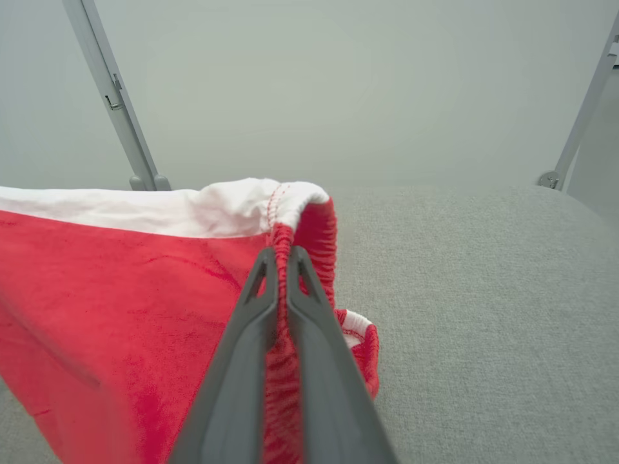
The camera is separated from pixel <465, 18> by 541 mm.
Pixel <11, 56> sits 611 mm from the camera.
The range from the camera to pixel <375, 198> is 420 mm.
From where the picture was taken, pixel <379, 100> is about 636 mm away.
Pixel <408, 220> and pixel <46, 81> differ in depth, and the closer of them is pixel <408, 220>.
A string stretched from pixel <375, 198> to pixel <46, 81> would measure 775 mm.
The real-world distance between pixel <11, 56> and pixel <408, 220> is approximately 891 mm.
